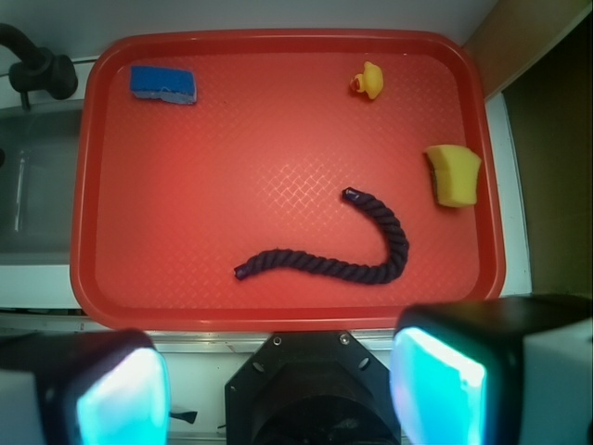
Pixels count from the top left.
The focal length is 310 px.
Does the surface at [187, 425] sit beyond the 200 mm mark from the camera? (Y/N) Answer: Y
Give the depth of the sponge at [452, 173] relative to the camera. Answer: The depth is 281 mm.
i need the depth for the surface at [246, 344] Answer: Depth: 285 mm.
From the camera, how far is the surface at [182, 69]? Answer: The camera is 315 mm from the surface at [182, 69].
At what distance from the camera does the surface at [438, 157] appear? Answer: Its depth is about 290 mm.
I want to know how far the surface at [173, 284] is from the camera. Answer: It's 290 mm away.
